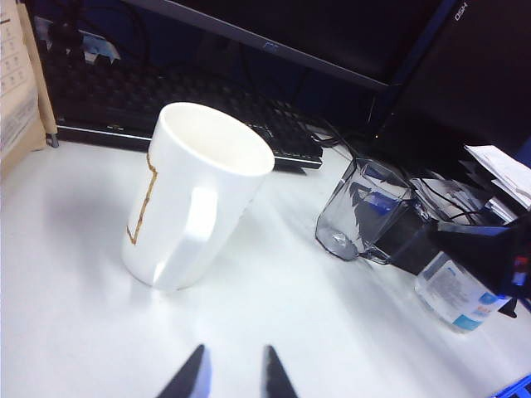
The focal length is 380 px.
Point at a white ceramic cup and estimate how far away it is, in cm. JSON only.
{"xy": [195, 195], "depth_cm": 22.8}
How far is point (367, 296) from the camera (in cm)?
40.6
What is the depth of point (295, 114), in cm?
61.5
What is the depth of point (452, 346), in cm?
40.7
